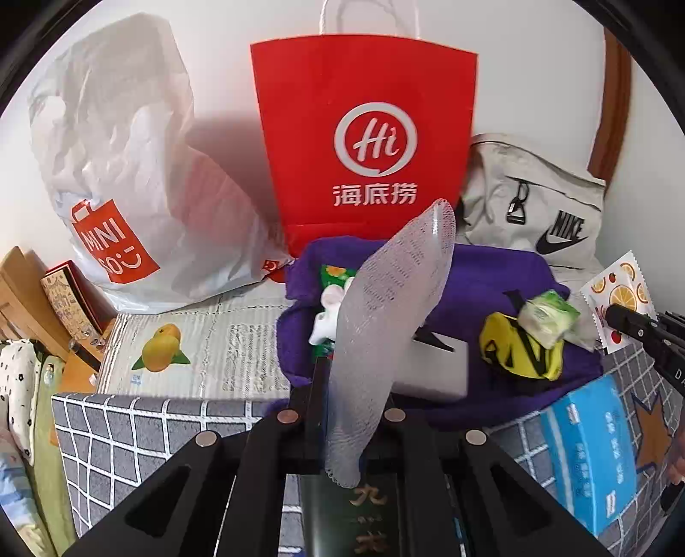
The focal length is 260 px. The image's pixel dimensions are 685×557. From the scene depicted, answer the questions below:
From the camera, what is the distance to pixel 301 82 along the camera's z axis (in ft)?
0.594

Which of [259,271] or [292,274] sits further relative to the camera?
[259,271]

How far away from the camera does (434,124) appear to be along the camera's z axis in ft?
0.711

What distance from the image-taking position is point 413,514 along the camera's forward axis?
40 millimetres

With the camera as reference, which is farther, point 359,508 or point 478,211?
point 478,211

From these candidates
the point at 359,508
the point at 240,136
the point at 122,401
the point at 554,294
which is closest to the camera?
the point at 359,508

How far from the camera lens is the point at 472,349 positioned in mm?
246

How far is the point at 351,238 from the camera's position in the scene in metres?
0.314

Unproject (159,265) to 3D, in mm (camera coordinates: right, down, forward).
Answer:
(-173, -32, 210)

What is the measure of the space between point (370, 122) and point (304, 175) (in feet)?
0.295

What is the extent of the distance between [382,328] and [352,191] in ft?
0.785

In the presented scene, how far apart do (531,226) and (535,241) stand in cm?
2.6

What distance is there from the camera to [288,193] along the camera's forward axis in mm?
277

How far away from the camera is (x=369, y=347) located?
7.6cm

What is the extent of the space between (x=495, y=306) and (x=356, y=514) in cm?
27.4

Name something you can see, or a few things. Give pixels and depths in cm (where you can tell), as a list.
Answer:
- white box (433, 369): 18.8 cm
- translucent mesh pouch (385, 330)

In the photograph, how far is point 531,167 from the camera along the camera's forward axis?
257 mm

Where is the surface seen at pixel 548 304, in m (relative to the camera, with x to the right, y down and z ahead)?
(0.236, 0.007, 0.227)
